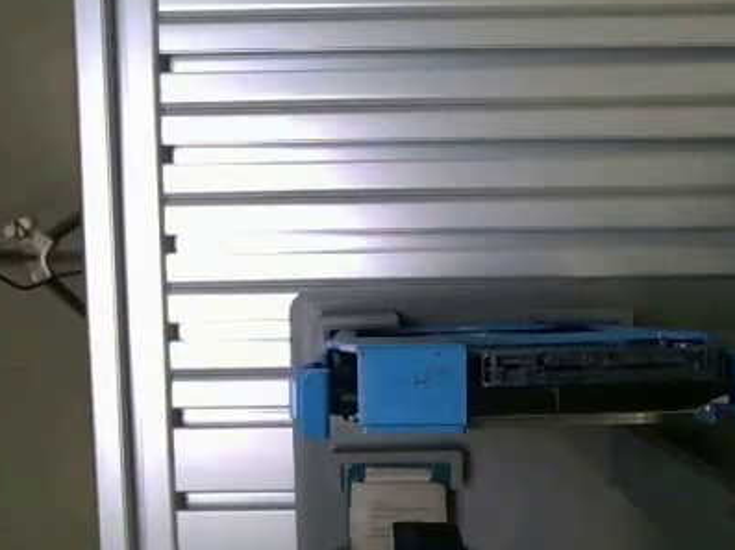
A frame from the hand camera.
point <682, 271> depth from viewpoint:
33 cm
estimated depth of the cpu at pixel <374, 506>:
31 cm
viewer distance to point <593, 513>:
32 cm
sensor-to-point <628, 139> distance:
33 cm
point <639, 130> depth (from camera):
33 cm
point <615, 526> distance to camera:
32 cm
point <639, 130>–the cpu at pixel <374, 506> distance:
20 cm
